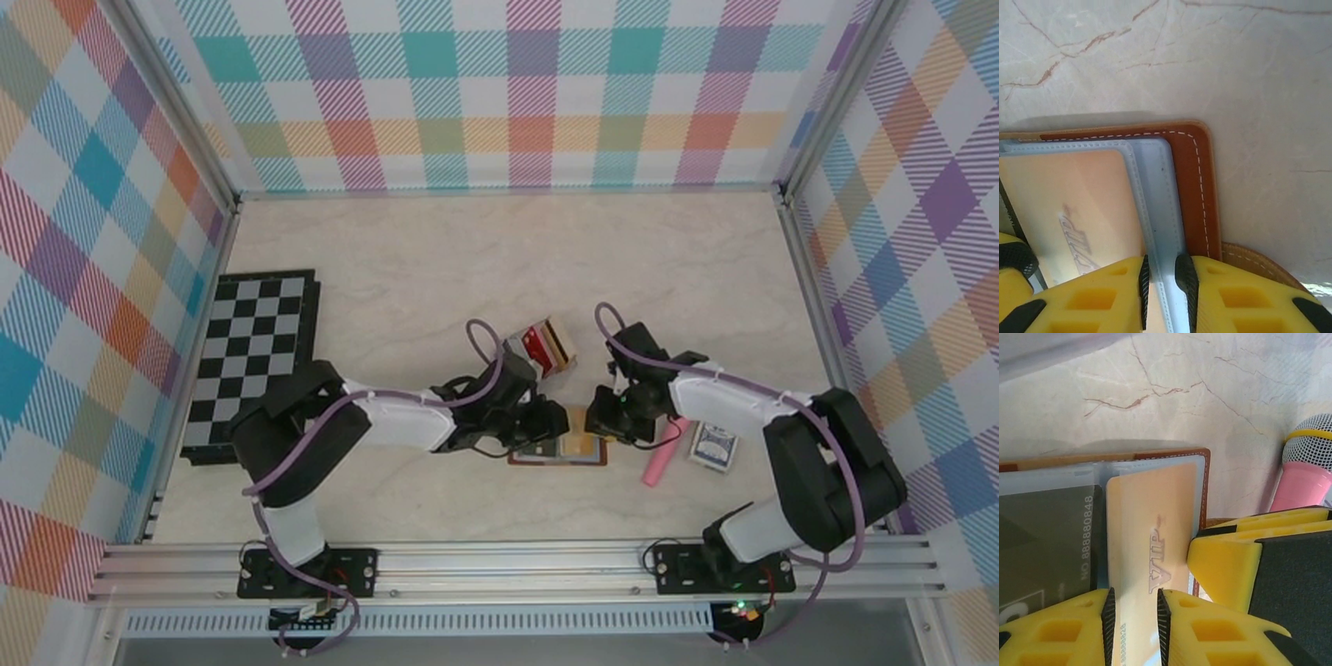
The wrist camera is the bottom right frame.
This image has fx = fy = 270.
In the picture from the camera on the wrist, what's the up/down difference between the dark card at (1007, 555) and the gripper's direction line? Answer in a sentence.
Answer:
Aligning the fingers with the dark card at (1007, 555), as seen in the wrist camera, takes a vertical move of 3.2 centimeters up.
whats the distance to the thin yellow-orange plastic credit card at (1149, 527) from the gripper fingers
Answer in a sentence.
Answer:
The straight-line distance between the gripper tips and the thin yellow-orange plastic credit card at (1149, 527) is 2.7 centimeters.
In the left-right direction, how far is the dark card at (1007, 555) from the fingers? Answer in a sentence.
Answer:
The TCP must translate sideways to align with the dark card at (1007, 555), by 3.1 centimeters to the left.
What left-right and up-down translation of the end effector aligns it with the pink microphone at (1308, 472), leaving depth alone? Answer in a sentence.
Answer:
To center the pink microphone at (1308, 472) on the tool axis, the gripper moves 13.1 centimeters to the right and 0.2 centimeters up.
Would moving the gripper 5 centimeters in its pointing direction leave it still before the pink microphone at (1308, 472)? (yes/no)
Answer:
yes
